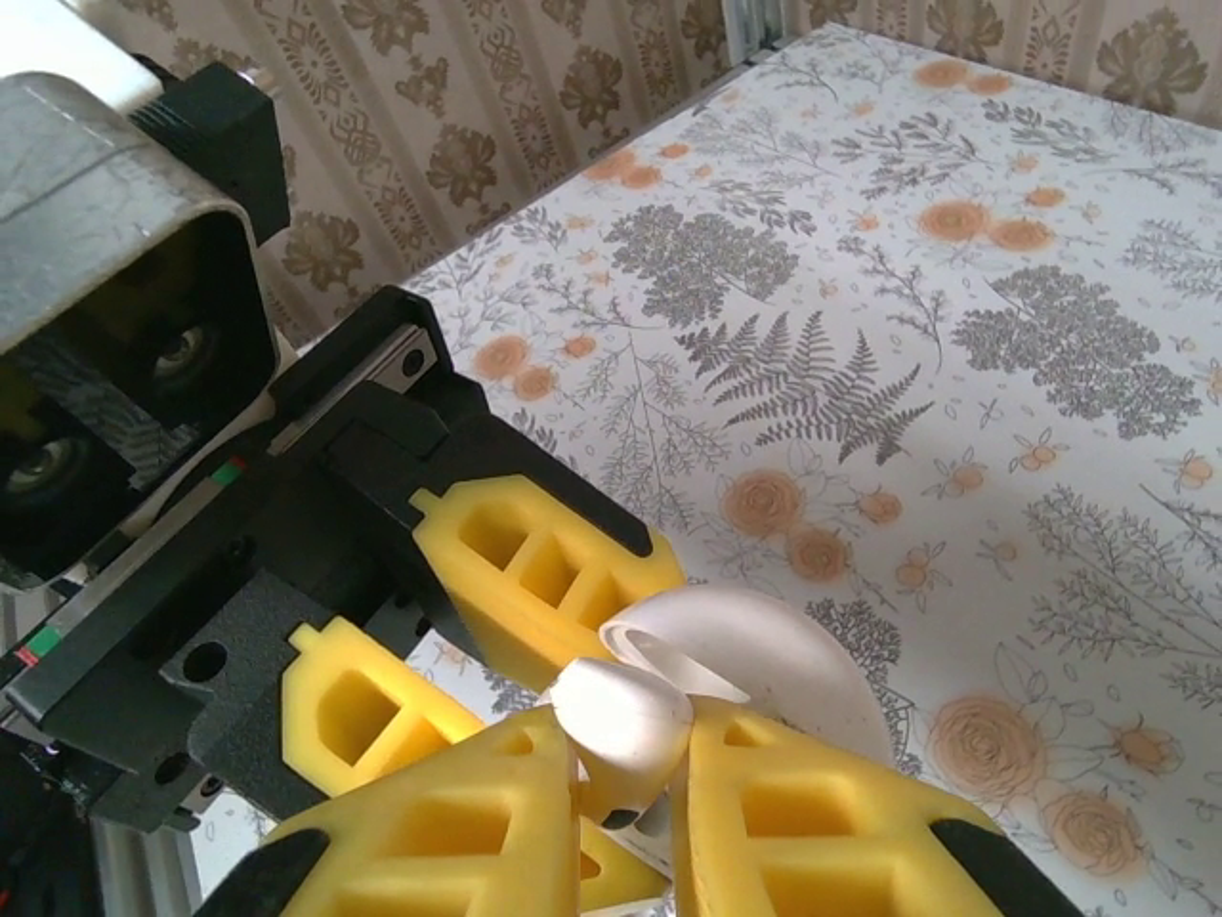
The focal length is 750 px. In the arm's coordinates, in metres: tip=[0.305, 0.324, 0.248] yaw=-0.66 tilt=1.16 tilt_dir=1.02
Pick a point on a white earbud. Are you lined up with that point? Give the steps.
White earbud: at (621, 711)
Where the gripper would land if lowered vertically: (626, 742)
Offset right in the picture ≈ 0.004 m
Offset up in the picture ≈ -0.004 m
Picture right, in the arm's axes = (cos(yaw), sin(yaw)) = (cos(-0.66), sin(-0.66)) = (0.790, -0.613)
Picture up, in the arm's axes = (-sin(yaw), cos(yaw)) = (0.613, 0.790)
Move = offset right * picture right + offset up * picture up = 0.004 * (0.790, -0.613) + (-0.004) * (0.613, 0.790) = (0.001, -0.006) m
New position = tip + move = (0.305, 0.324) + (0.001, -0.006) = (0.306, 0.318) m
Distance to move = sqrt(0.001^2 + (-0.006)^2) = 0.006 m
Lined up (within 0.02 m)? 0.006 < 0.02, so yes
